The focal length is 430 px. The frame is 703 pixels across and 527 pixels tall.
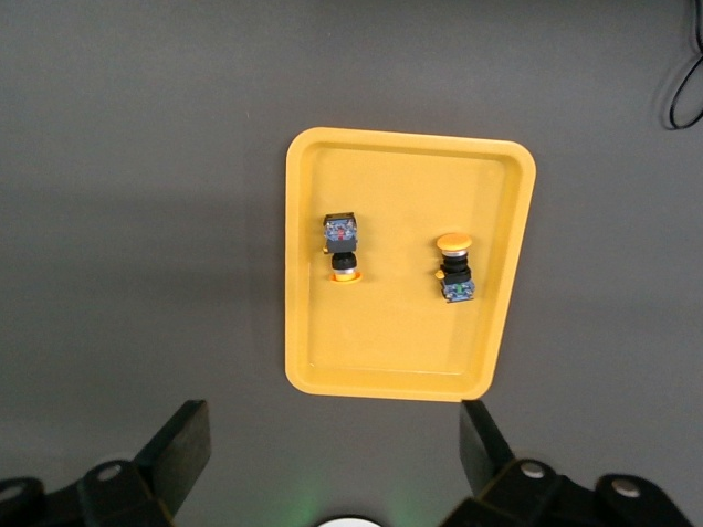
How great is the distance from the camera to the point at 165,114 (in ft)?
1.53

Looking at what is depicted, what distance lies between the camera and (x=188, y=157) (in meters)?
0.48

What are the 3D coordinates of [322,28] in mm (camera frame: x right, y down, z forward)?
(-30, -239, 433)

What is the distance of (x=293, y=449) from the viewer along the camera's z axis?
0.63m

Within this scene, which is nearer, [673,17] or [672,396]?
[673,17]

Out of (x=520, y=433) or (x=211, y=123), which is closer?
(x=211, y=123)

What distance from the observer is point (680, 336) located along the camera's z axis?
21.66 inches

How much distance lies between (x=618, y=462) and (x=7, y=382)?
2.911 feet

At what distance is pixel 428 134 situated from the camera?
1.533 ft

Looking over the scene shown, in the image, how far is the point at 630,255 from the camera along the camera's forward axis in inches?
20.19

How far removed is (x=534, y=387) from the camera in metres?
0.58

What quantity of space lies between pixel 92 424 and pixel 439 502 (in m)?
0.53

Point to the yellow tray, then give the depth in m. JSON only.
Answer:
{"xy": [396, 341], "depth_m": 0.559}

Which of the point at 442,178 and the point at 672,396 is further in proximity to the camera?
the point at 672,396

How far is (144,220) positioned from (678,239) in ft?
2.09

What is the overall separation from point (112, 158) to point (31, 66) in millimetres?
116

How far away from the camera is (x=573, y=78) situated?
17.49 inches

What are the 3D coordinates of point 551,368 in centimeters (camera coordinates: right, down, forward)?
(26.9, 14.2, 57.1)
